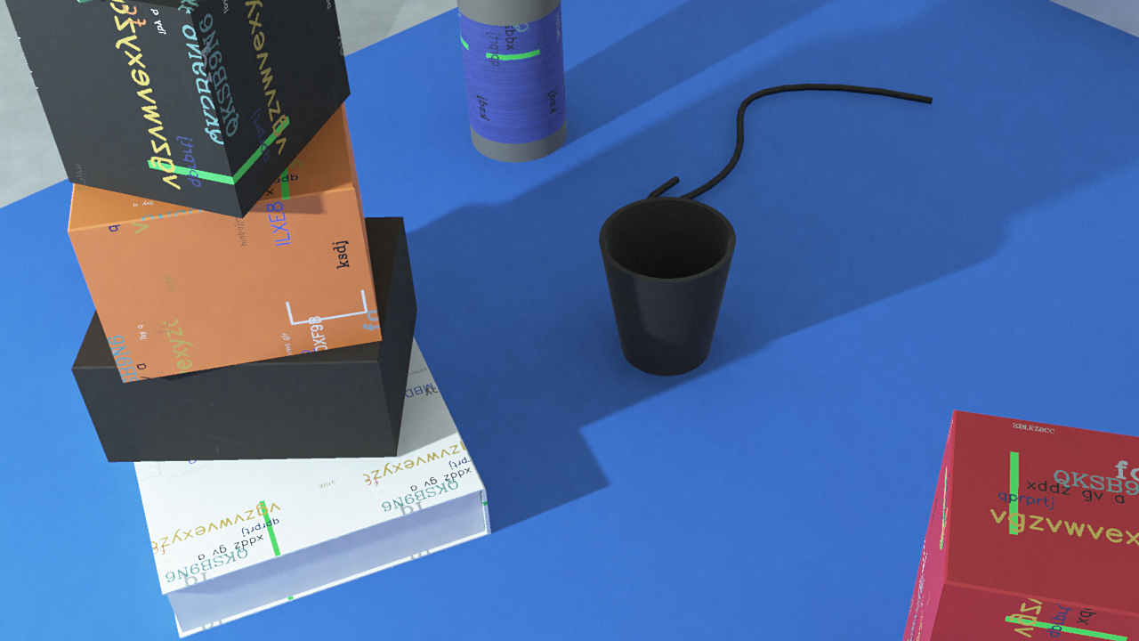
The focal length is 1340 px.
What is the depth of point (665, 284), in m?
0.68
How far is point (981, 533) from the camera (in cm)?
40.7
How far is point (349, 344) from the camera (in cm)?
61.7
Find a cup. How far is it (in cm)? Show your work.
Location: (666, 308)
Endpoints: (636, 367), (677, 198)
Span in pixels = sqrt((677 - 636)**2 + (367 - 198)**2) = 174 px
Physical span ~ 9.5 cm
Depth = focal length * physical span / span in pixels = 1340 * 9.5 / 174 = 73.2 cm
